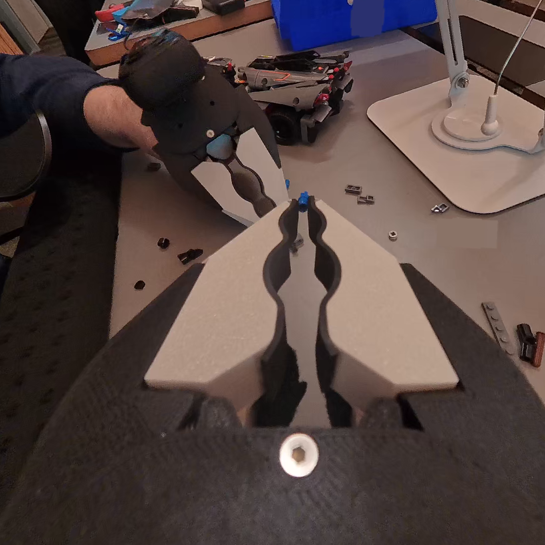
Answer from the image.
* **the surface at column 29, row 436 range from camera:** 0.240 meters
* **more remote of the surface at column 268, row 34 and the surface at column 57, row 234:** the surface at column 268, row 34
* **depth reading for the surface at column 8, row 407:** 0.256 meters
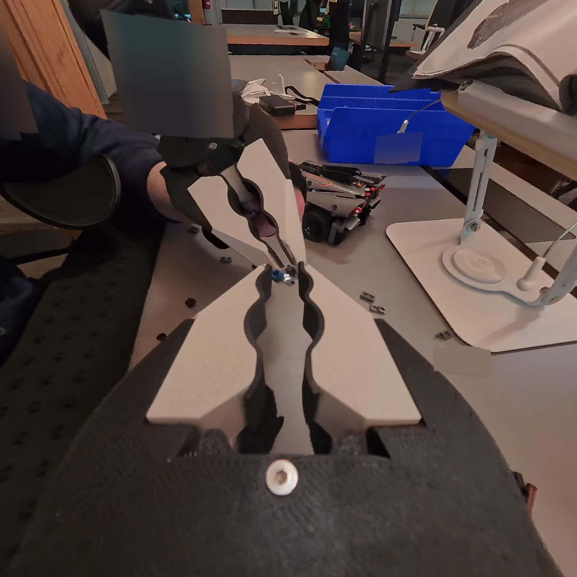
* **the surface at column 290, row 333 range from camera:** 0.277 meters
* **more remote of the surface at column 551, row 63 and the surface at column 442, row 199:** the surface at column 442, row 199
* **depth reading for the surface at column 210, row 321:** 0.092 meters
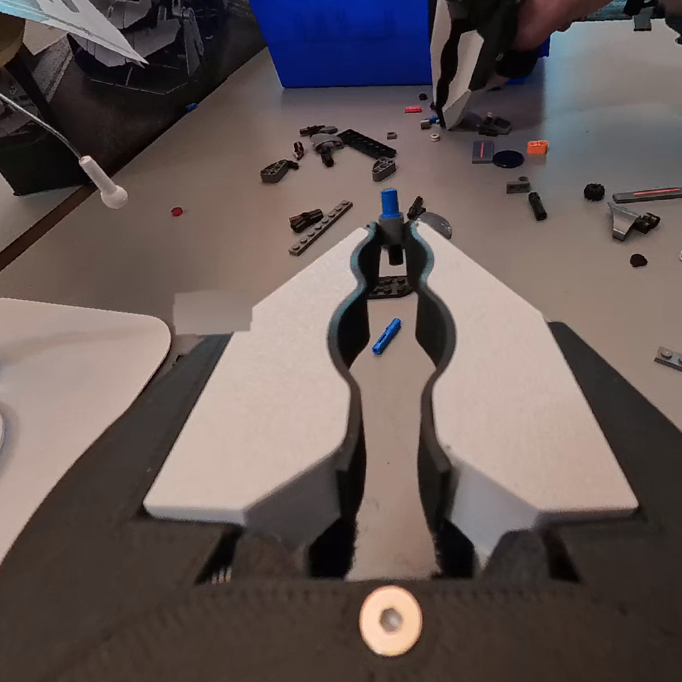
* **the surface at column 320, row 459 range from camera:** 0.073 meters
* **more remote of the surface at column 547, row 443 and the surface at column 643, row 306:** the surface at column 643, row 306
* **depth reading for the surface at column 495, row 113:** 0.414 meters
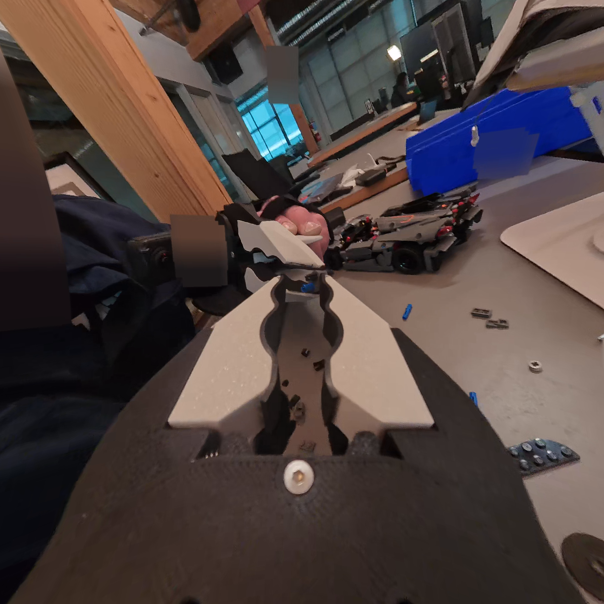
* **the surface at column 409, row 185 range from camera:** 0.683 meters
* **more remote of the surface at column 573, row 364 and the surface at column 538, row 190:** the surface at column 538, row 190
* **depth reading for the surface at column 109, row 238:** 0.341 meters
